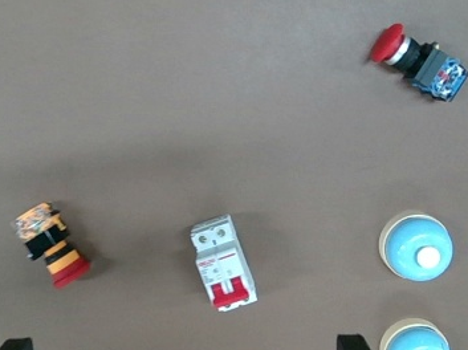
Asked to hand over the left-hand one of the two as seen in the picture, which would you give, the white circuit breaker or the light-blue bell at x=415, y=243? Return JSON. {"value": "the white circuit breaker"}
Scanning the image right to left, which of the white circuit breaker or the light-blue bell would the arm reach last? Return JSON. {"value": "the white circuit breaker"}
